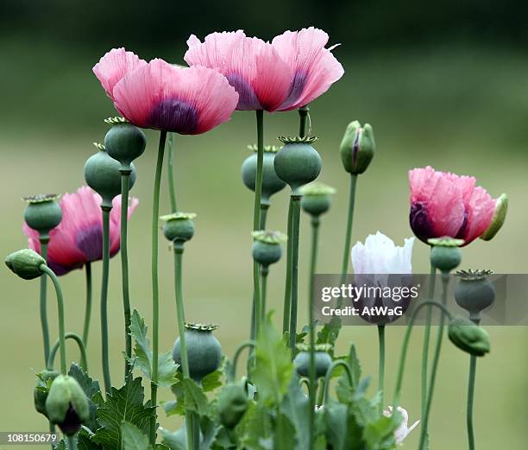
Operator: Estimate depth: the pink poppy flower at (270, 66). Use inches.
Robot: 43.8 in.
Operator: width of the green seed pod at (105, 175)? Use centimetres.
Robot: 3.8 cm.
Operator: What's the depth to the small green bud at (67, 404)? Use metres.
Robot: 0.991 m.
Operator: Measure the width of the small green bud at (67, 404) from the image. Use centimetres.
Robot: 2.6 cm.
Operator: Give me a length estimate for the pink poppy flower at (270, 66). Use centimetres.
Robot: 11.3 cm.
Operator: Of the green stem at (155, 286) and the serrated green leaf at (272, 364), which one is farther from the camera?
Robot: The green stem.
